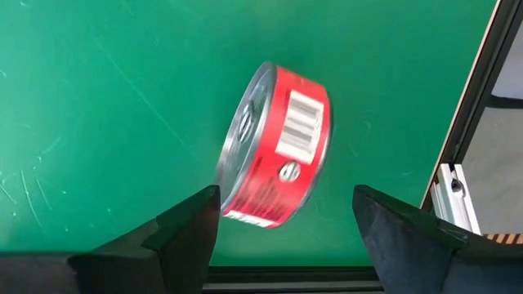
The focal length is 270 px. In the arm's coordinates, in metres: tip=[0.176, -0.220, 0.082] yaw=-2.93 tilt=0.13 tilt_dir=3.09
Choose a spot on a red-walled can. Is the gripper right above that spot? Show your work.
Red-walled can: pixel (278, 155)
Spot straight below the gripper: (287, 193)
Error right in the picture ≈ -0.004 m
Error up in the picture ≈ 0.017 m
Picture right, in the arm's axes = (cos(yaw), sin(yaw)) = (cos(-2.93), sin(-2.93)) = (-0.978, -0.210)
Picture up, in the arm's axes = (-sin(yaw), cos(yaw)) = (0.210, -0.978)
Move = error right × picture right + error up × picture up = -0.004 × (-0.978, -0.210) + 0.017 × (0.210, -0.978) = (0.007, -0.016) m
New position = tip + move = (0.176, -0.220) + (0.007, -0.016) = (0.183, -0.236) m
Distance to move = √(0.007² + (-0.016)²) = 0.017 m
Lined up (within 0.02 m)? 0.017 < 0.02, so yes
